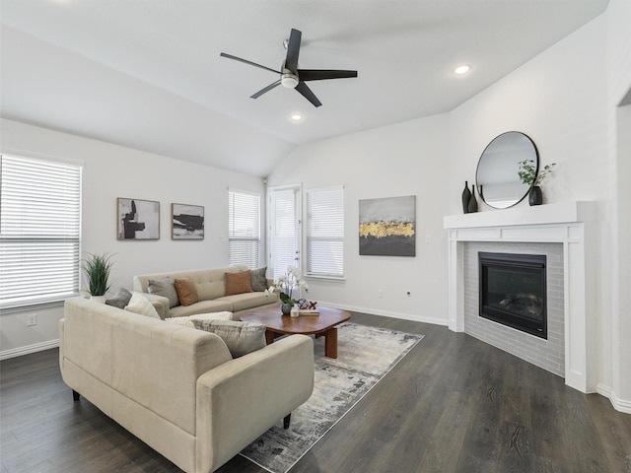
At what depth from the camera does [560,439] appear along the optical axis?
6.73ft

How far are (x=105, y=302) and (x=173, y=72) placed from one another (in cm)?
267

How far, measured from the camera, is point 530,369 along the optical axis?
313 cm

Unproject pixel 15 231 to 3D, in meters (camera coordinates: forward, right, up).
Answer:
(3.55, -3.48, 0.06)

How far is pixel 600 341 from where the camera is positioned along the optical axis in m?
2.65

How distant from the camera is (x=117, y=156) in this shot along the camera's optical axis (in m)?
4.46

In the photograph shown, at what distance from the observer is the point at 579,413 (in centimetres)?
235

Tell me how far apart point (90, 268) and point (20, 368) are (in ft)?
4.15

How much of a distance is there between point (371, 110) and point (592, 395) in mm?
4131

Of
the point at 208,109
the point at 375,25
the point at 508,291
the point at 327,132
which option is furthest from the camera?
the point at 327,132

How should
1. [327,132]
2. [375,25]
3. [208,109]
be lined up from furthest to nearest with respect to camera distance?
[327,132], [208,109], [375,25]

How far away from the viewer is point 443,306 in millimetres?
4707

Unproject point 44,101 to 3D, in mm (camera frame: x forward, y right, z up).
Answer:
(3492, -3084, 1545)

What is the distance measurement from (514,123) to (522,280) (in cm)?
183

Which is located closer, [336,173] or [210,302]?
[210,302]

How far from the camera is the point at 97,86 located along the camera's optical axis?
3.58m

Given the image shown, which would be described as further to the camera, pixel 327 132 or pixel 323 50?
pixel 327 132

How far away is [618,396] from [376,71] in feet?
12.4

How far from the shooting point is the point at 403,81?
378 cm

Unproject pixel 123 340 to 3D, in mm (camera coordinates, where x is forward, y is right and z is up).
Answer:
(1900, -1189, -645)

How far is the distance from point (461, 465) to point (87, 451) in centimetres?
230

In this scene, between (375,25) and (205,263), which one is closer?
(375,25)

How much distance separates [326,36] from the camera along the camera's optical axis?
293 centimetres
